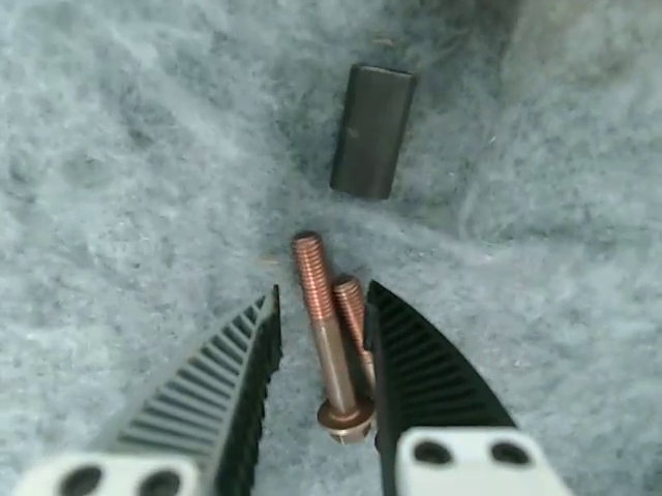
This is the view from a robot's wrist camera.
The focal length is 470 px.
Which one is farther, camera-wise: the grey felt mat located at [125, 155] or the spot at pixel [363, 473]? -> spot at pixel [363, 473]
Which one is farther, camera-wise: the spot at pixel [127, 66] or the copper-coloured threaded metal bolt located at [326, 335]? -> copper-coloured threaded metal bolt located at [326, 335]
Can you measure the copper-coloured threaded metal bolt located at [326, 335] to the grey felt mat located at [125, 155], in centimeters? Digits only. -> 8.6
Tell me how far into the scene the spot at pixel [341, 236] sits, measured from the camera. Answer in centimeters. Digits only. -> 15.5
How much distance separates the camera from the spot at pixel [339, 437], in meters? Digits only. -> 0.165
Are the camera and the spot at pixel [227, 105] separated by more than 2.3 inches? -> Yes.
